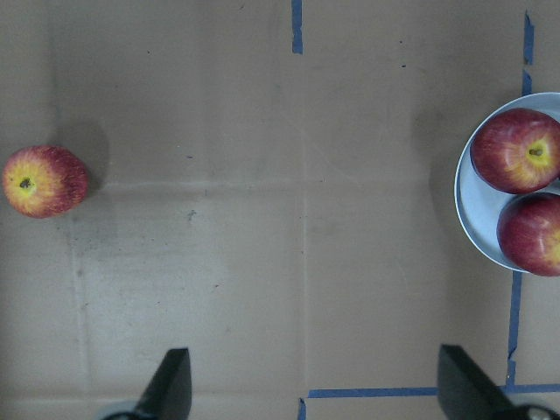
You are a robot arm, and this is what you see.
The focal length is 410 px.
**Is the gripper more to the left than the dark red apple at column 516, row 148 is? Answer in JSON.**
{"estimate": true}

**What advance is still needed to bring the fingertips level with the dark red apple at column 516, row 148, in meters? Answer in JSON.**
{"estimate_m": 0.203}

